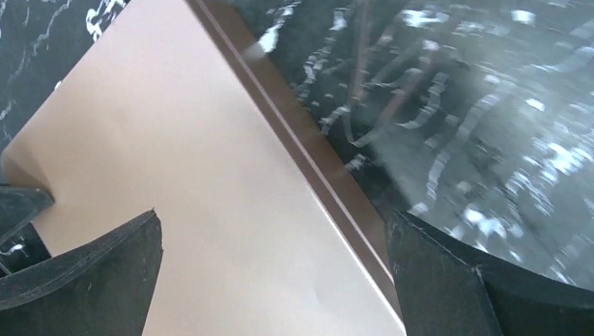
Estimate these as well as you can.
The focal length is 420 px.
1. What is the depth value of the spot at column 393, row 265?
5.6 inches
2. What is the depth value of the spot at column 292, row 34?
10.9 inches
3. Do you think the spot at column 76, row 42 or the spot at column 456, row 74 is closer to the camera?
the spot at column 456, row 74
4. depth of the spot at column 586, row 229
9.7 inches
